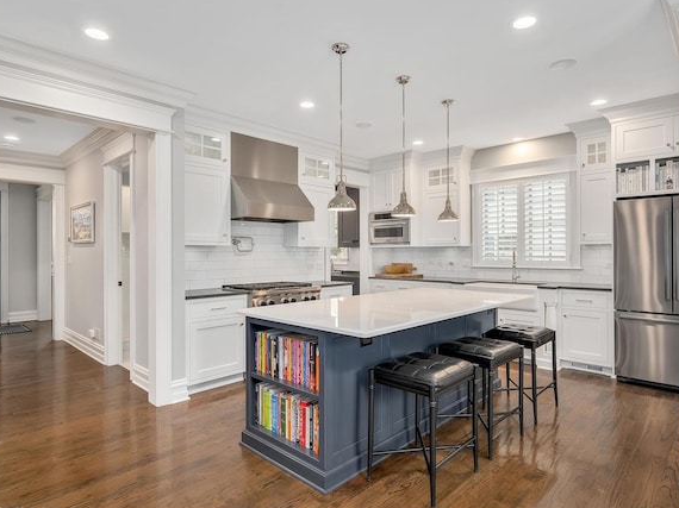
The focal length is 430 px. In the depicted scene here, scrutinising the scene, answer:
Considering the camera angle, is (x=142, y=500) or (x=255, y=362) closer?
(x=142, y=500)

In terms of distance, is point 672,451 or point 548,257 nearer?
point 672,451

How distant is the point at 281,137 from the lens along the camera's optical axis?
5.01 m

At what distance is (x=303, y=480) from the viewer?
2452 millimetres

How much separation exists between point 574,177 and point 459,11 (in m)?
3.24

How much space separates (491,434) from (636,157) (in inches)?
124

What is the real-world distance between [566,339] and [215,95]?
168 inches

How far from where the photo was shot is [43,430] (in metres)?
3.17

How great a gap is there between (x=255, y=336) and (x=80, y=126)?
131 inches

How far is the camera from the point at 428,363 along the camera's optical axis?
2.55 metres

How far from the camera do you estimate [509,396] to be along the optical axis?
373 centimetres

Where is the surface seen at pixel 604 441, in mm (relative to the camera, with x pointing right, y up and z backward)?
(1763, -1251, -2873)

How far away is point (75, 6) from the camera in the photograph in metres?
2.44

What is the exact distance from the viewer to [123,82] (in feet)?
11.0

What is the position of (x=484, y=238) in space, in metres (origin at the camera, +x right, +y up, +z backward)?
(1.95, 0.21, -5.81)

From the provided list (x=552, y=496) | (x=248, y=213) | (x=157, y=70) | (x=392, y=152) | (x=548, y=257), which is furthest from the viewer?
(x=392, y=152)

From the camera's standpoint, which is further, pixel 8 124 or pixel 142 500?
pixel 8 124

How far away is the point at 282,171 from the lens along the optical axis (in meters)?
5.02

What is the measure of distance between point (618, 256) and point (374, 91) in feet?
9.23

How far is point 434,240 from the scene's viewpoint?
603 centimetres

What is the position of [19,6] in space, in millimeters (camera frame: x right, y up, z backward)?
(-1785, 1384, -2448)

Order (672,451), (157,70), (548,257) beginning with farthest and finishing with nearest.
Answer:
(548,257), (157,70), (672,451)

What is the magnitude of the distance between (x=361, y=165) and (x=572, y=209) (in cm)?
292
